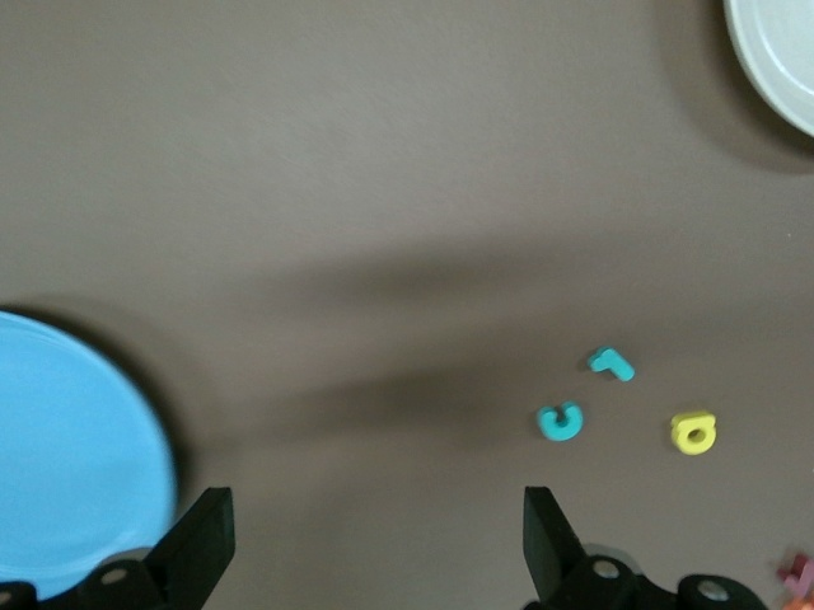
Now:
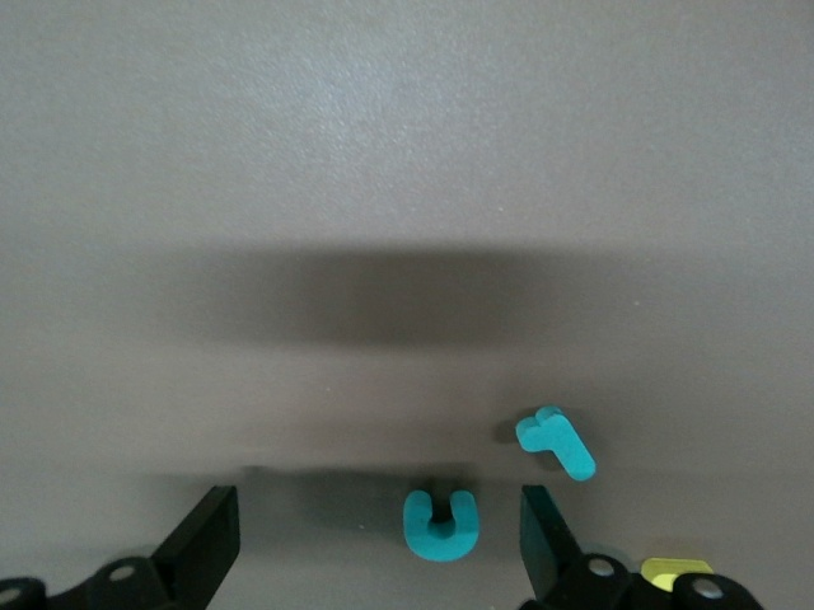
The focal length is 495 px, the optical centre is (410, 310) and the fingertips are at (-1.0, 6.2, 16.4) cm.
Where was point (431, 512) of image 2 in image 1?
[554, 414]
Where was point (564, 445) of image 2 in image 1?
[615, 364]
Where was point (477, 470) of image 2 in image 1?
[572, 388]
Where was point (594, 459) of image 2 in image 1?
[633, 367]
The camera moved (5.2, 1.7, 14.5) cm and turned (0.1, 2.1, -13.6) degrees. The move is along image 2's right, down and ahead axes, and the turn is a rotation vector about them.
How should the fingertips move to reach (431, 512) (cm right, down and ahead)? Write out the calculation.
Same point in image 1: (554, 414)
Lens distortion: small
With the camera's turn undone = (554, 414) rotated by (-0.1, -2.1, 13.6) degrees = (507, 443)
Disparity in x = 507 - 431 = 76 px
Pixels from centre = 507 - 410 = 97 px
Depth = (focal length · move right - pixels from centre · move ahead) / disparity = (495 · 5.2 - 97 · 14.5) / 76 = (2574 - 1406.5) / 76 = 1167.5 / 76 = 15.4 cm
Right of the camera = (x - centre x) · depth / focal length = (431 - 410) · 15.4 / 495 = 0.7 cm
Down from the camera = (y - centre y) · depth / focal length = (512 - 310) · 15.4 / 495 = 6.3 cm
From the fingertips = (right, down, depth) - fingertips = (0.7, 6.3, 15.4) - (-1.0, 6.2, 16.4) = (1.7, 0.1, -1.0) cm
Between the fingers? yes
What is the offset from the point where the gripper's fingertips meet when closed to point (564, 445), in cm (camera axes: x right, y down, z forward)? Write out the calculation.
Same point in image 1: (615, 364)
Lens distortion: small
With the camera's turn undone = (615, 364) rotated by (-0.1, -2.1, 13.6) degrees = (576, 408)
Disparity in y = 408 - 445 = -37 px
Pixels from centre = 408 - 310 = 98 px
Depth = (focal length · move down - pixels from centre · move ahead) / disparity = (495 · 1.7 - 98 · 14.5) / (-37) = (841.5 - 1421) / (-37) = -579.5 / (-37) = 15.7 cm
Right of the camera = (x - centre x) · depth / focal length = (564 - 410) · 15.7 / 495 = 4.9 cm
Down from the camera = (y - centre y) · depth / focal length = (445 - 310) · 15.7 / 495 = 4.3 cm
From the fingertips = (right, down, depth) - fingertips = (4.9, 4.3, 15.7) - (-1.0, 6.2, 16.4) = (5.9, -1.9, -0.7) cm
Between the fingers? no
